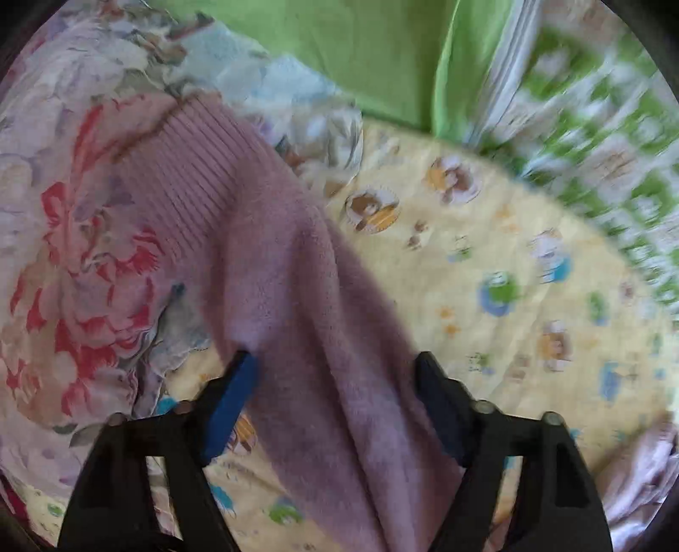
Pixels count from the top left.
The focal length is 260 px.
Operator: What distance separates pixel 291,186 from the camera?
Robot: around 11.9 centimeters
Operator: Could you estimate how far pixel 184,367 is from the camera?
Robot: around 16.8 centimeters
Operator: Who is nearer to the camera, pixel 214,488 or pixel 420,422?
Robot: pixel 420,422
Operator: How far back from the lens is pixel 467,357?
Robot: around 14.5 centimeters
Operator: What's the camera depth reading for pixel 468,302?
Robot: around 15.1 centimeters
